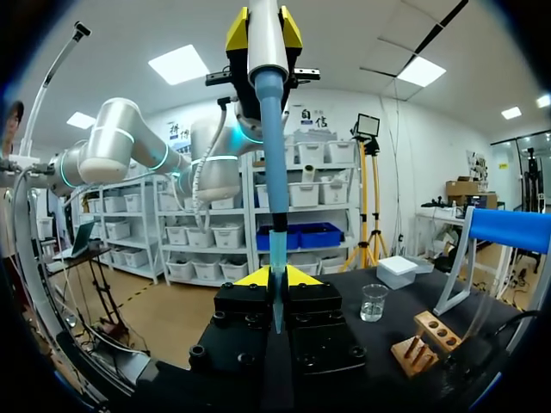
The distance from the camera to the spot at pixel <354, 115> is 2.3 metres.
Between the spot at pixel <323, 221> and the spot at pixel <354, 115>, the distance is 1.6 metres.
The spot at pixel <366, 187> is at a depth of 1.7 metres.
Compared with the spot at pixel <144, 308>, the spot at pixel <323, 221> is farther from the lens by 1.1 metres.
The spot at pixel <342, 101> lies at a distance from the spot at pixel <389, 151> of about 1.0 metres.
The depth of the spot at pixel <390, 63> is 1.4 metres.
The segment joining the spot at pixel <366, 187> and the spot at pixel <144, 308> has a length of 2.6 metres.
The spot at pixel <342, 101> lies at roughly 2.3 metres from the camera.
